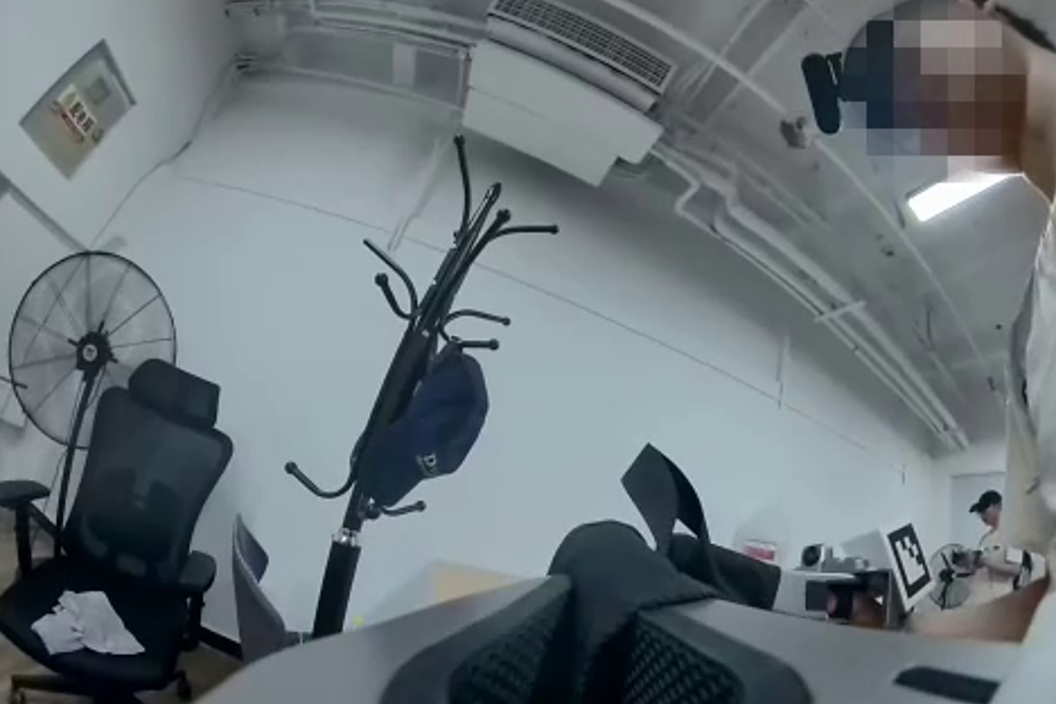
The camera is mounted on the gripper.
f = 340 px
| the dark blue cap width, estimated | 121 mm |
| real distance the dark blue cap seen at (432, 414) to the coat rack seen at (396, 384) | 96 mm |
